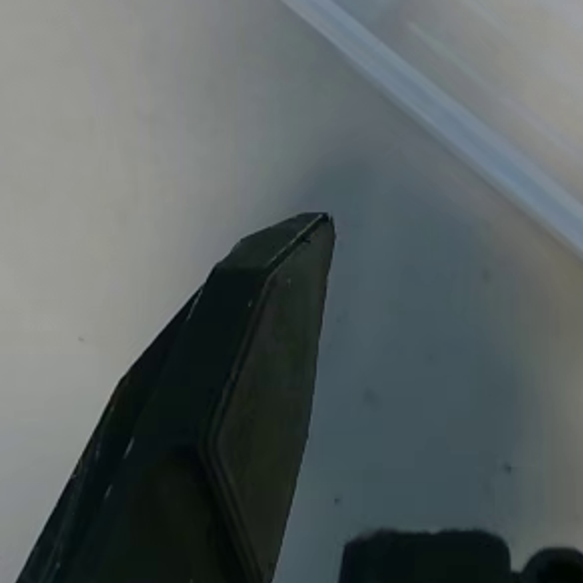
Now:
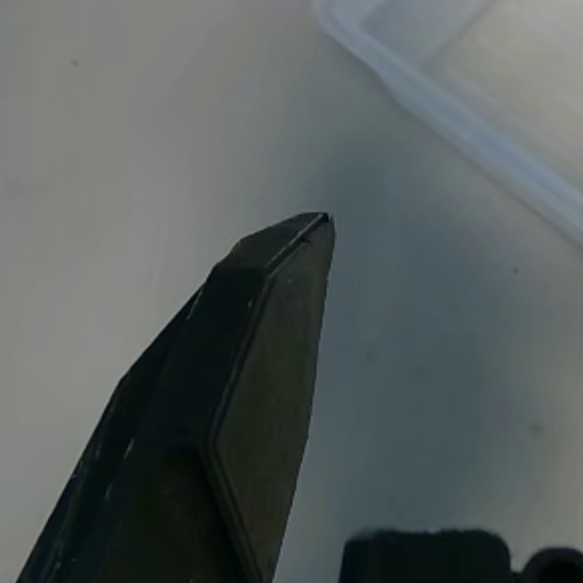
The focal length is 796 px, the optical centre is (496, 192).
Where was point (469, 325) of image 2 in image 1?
[429, 340]
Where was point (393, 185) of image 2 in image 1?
[341, 164]
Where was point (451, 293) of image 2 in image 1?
[408, 300]
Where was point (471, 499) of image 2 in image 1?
hidden
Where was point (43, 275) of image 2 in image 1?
out of view
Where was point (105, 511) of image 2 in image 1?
on the gripper
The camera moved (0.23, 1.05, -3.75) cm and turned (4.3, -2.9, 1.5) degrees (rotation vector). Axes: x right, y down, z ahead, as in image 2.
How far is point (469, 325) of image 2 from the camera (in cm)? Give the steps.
In image 1: (429, 340)
Lens distortion: small
Without the rotation = (429, 340) rotated by (-4.3, 2.9, -1.5) degrees = (473, 403)
Parallax in y = 403 - 325 = 78 px
Pixels from centre = 403 - 192 = 211 px
Depth = (focal length * move down - pixels from centre * move ahead) / parallax = (796 * 1.05 - 211 * (-3.75)) / 78 = (835.8 - (-791.25)) / 78 = 1627.05 / 78 = 20.9 cm
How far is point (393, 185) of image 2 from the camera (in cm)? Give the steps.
In image 1: (341, 164)
Lens distortion: small
Without the rotation = (341, 164) rotated by (-4.3, 2.9, -1.5) degrees = (383, 227)
Parallax in y = 227 - 185 = 42 px
Pixels from centre = 227 - 192 = 35 px
Depth = (focal length * move down - pixels from centre * move ahead) / parallax = (796 * 1.05 - 35 * (-3.75)) / 42 = (835.8 - (-131.25)) / 42 = 967.05 / 42 = 23.0 cm
